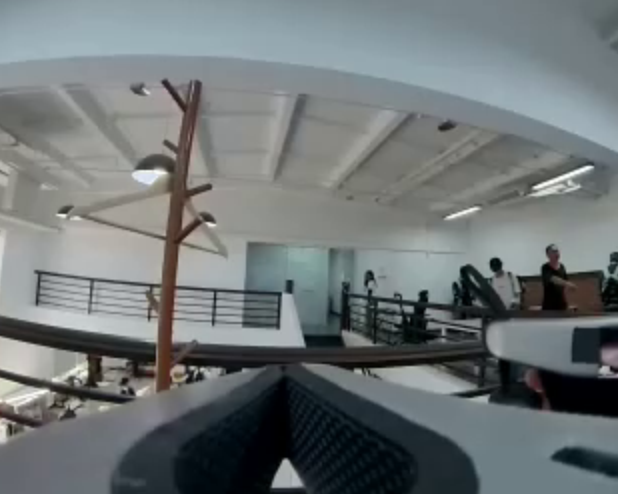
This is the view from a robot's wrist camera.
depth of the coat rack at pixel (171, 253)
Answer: About 0.6 m.
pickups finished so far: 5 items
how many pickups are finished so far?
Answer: 5 items
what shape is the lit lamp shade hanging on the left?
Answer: a dome
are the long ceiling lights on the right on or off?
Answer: they're switched on.
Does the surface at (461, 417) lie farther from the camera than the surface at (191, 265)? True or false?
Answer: False.
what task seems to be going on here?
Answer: hard to tell, no clear task in view
